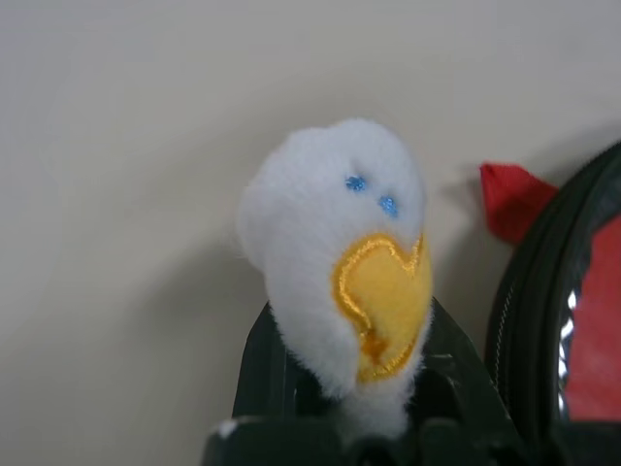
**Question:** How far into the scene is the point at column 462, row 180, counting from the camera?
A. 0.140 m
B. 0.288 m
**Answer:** A. 0.140 m

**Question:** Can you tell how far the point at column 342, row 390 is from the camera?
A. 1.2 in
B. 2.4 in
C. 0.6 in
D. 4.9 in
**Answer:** B. 2.4 in

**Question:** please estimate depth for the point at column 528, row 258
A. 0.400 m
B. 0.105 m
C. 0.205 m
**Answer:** B. 0.105 m

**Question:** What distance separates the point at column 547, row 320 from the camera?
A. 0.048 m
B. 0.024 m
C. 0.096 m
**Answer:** C. 0.096 m

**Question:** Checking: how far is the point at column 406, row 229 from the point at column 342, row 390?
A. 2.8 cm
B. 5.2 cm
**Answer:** A. 2.8 cm

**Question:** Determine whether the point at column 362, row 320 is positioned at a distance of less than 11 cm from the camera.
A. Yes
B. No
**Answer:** A. Yes

